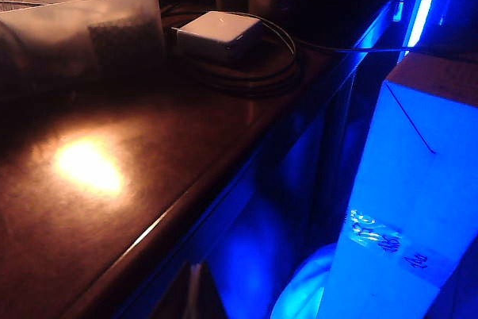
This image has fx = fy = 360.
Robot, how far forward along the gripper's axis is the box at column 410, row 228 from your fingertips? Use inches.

About 7.7 inches along the axis.

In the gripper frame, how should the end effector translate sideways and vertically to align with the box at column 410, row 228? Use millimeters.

The gripper should go 184 millimeters right and 190 millimeters down.

